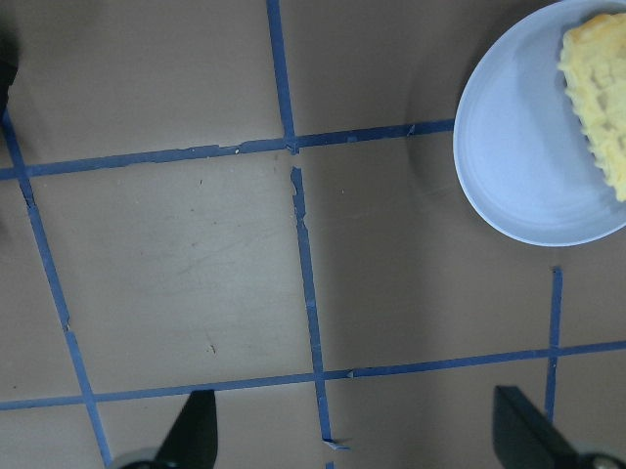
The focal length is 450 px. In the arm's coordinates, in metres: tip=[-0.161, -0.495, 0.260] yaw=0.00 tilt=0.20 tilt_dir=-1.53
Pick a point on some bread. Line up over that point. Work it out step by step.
Bread: at (599, 98)
Where the gripper would land: (326, 211)
Gap right in the picture ≈ 0.210 m
Gap up in the picture ≈ 0.100 m
Picture right, in the arm's axes = (cos(yaw), sin(yaw)) = (cos(0.00), sin(0.00)) = (1.000, 0.000)
Picture up, in the arm's axes = (-sin(yaw), cos(yaw)) = (0.000, 1.000)
Move = gap right · picture right + gap up · picture up = 0.210 · (1.000, 0.000) + 0.100 · (0.000, 1.000) = (0.210, 0.100) m
Goal = tip + move = (-0.161, -0.495) + (0.210, 0.100) = (0.049, -0.395) m
Distance to move = √(0.210² + 0.100²) = 0.233 m
Lined up to begin with (within 0.02 m)? 0.233 ≥ 0.02, so no
